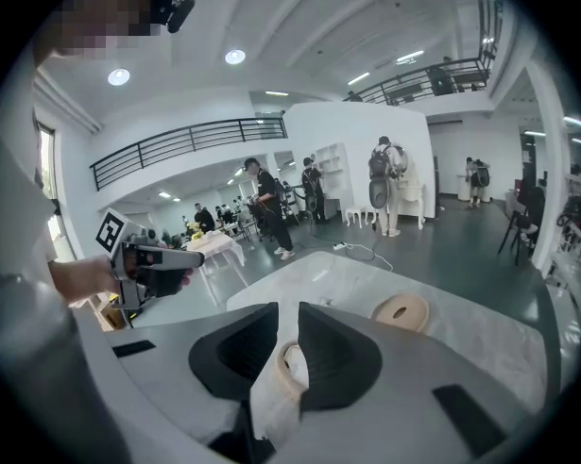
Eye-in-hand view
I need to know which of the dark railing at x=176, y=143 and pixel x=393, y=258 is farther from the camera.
The dark railing at x=176, y=143
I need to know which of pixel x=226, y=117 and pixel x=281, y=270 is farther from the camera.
Pixel x=226, y=117
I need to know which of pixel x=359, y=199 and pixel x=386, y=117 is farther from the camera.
Pixel x=359, y=199
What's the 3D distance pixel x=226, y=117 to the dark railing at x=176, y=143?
~5.5 feet
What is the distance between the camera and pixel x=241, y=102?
~11.6 feet
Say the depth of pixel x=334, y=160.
~10.8 feet
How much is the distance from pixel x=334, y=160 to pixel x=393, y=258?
~8.9 feet
